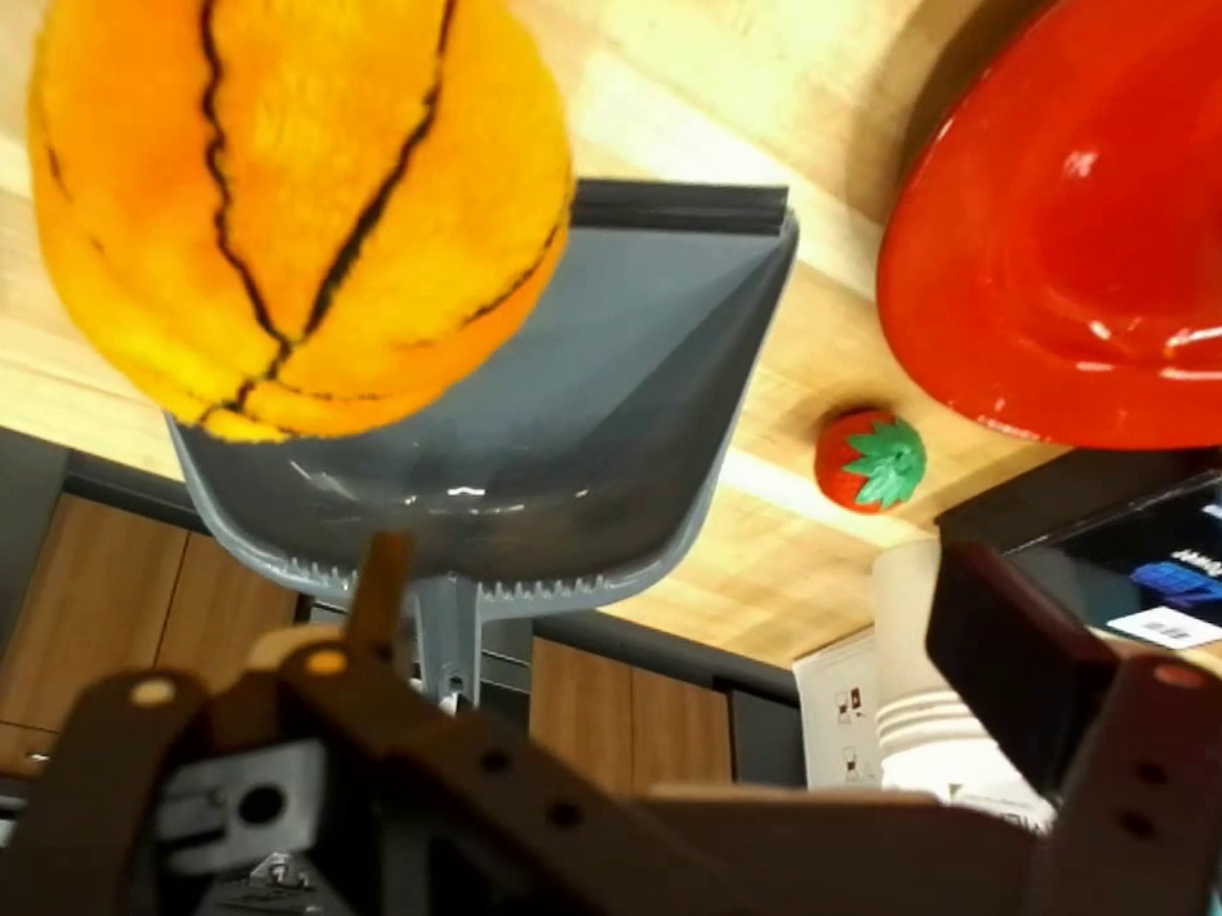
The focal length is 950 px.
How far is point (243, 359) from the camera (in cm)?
22.2
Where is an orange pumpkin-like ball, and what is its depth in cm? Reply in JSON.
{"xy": [297, 208], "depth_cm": 19.9}
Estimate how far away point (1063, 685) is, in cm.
12.5
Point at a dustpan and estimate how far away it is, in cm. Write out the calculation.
Pixel: (581, 413)
Edge pixels: (283, 584), (781, 294)
Apparent span = sqrt((781 - 283)^2 + (584 - 294)^2) = 576 px
Real span: about 23.7 cm
Distance = focal length * real span / apparent span = 950 * 23.7 / 576 = 39.1 cm
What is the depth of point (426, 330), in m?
0.224
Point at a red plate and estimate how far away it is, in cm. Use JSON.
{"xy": [1071, 297], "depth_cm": 32.5}
